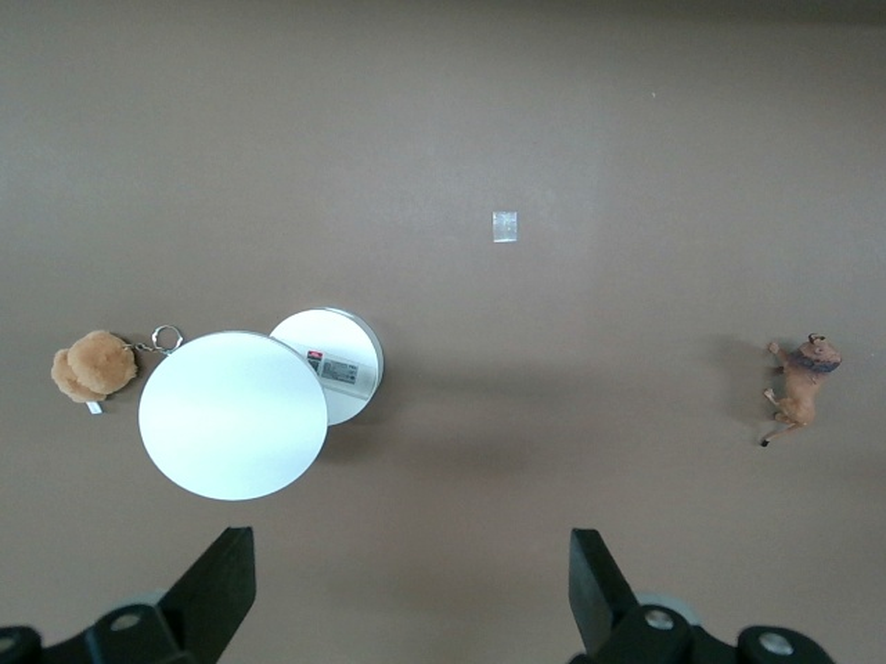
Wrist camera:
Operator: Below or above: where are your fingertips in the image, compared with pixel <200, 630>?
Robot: above
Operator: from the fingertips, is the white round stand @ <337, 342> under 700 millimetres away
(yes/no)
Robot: yes
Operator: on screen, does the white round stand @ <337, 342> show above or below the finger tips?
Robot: above
